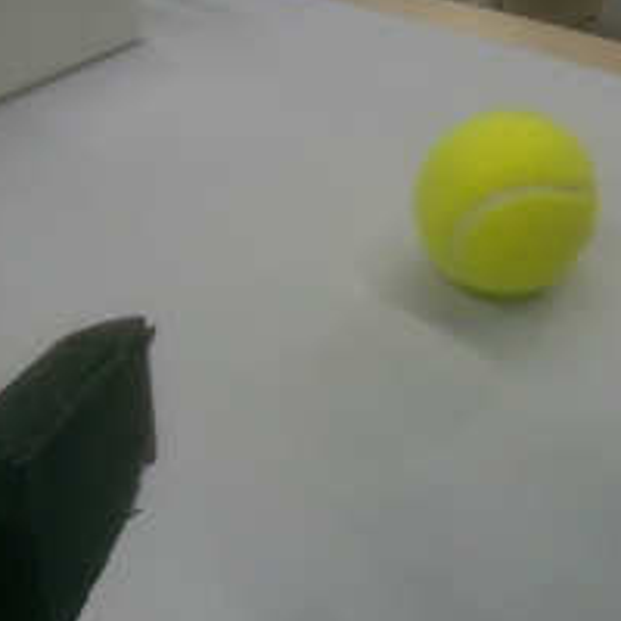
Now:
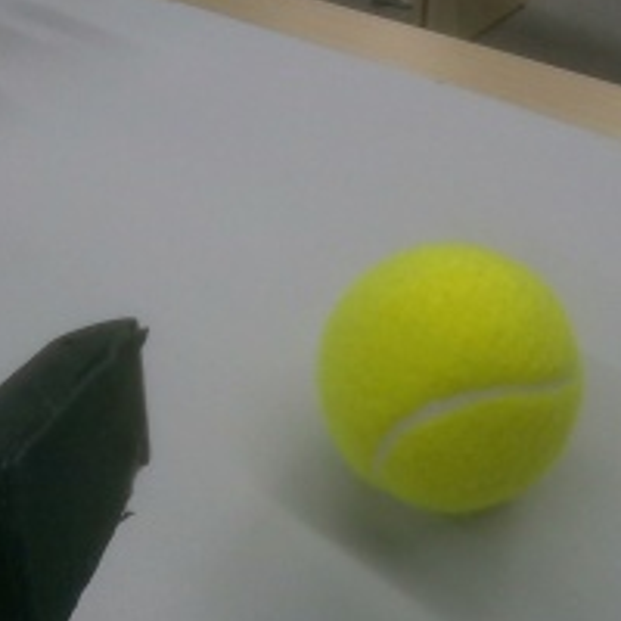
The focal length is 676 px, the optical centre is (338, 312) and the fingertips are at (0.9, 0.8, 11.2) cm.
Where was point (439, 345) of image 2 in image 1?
[498, 159]
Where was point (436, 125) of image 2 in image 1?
[503, 72]
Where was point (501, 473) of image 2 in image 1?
[537, 247]
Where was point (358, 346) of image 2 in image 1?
[445, 165]
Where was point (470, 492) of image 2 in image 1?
[515, 261]
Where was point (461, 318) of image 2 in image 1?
[514, 143]
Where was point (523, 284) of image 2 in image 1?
[558, 128]
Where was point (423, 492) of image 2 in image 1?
[485, 264]
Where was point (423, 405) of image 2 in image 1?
[487, 197]
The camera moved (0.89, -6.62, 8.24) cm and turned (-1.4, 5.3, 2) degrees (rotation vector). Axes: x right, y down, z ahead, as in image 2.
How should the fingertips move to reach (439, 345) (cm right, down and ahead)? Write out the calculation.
Same point in image 1: (498, 159)
Lens distortion: small
With the camera's turn undone = (498, 159) rotated by (1.4, -5.3, -2) degrees = (428, 140)
Parallax in y = 140 - 345 = -205 px
Pixels from centre = 140 - 312 = -172 px
Depth = (focal length * move down - pixels from centre * move ahead) / parallax = (676 * (-6.62) - (-172) * 8.24) / (-205) = (-4475.12 - (-1417.28)) / (-205) = -3057.84 / (-205) = 14.9 cm
Right of the camera = (x - centre x) * depth / focal length = (439 - 338) * 14.9 / 676 = 2.2 cm
Down from the camera = (y - centre y) * depth / focal length = (345 - 312) * 14.9 / 676 = 0.7 cm
From the fingertips = (right, down, depth) - fingertips = (2.2, 0.7, 14.9) - (0.9, 0.8, 11.2) = (1.3, -0.1, 3.7) cm
Between the fingers? no
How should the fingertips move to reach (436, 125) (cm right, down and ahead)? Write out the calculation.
Same point in image 1: (503, 72)
Lens distortion: small
With the camera's turn undone = (503, 72) rotated by (1.4, -5.3, -2) degrees = (431, 53)
Parallax in y = 53 - 125 = -72 px
Pixels from centre = 53 - 312 = -259 px
Depth = (focal length * move down - pixels from centre * move ahead) / parallax = (676 * (-6.62) - (-259) * 8.24) / (-72) = (-4475.12 - (-2134.16)) / (-72) = -2340.96 / (-72) = 32.5 cm
Right of the camera = (x - centre x) * depth / focal length = (436 - 338) * 32.5 / 676 = 4.7 cm
Down from the camera = (y - centre y) * depth / focal length = (125 - 312) * 32.5 / 676 = -9.0 cm
From the fingertips = (right, down, depth) - fingertips = (4.7, -9.0, 32.5) - (0.9, 0.8, 11.2) = (3.8, -9.8, 21.3) cm
Between the fingers? no
